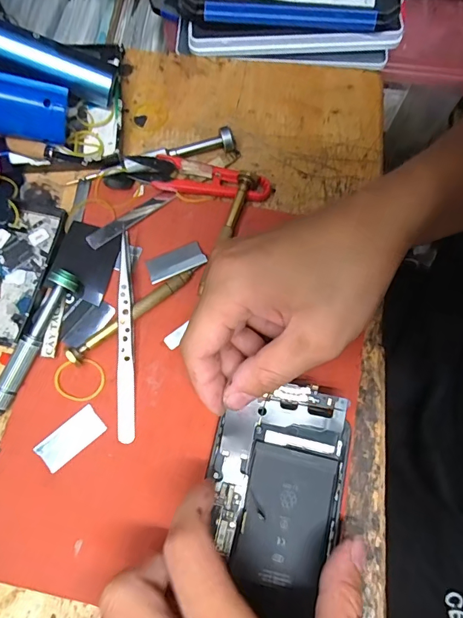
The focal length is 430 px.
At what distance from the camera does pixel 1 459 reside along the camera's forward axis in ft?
0.82

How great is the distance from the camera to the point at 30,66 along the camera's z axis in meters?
0.29

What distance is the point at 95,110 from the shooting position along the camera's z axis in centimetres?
32.6

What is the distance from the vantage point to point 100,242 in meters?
0.29

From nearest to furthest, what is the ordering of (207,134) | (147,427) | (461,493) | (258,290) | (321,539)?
(258,290) → (321,539) → (147,427) → (207,134) → (461,493)

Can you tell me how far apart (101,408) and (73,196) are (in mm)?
153

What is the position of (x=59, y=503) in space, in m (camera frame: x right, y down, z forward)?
(-0.098, 0.110, 0.243)

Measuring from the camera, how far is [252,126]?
0.33 metres

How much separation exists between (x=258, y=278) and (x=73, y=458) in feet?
0.51

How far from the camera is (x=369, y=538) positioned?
24.3cm

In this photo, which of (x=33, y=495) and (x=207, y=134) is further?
(x=207, y=134)

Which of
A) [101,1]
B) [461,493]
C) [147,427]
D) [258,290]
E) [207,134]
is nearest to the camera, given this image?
[258,290]

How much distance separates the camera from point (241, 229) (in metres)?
0.29

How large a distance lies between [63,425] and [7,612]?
0.326ft

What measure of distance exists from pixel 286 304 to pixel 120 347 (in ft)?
0.38

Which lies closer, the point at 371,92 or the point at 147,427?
the point at 147,427

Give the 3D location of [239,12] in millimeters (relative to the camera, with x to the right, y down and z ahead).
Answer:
(7, -235, 338)

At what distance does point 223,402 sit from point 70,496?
10.5 centimetres

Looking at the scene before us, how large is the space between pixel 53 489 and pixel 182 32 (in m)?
0.37

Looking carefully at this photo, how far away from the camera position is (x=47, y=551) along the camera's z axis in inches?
9.26

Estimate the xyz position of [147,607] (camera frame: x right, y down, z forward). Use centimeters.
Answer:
(-3.7, 13.0, 18.6)

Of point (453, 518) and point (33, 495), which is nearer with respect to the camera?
point (33, 495)

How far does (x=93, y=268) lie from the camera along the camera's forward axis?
0.28m
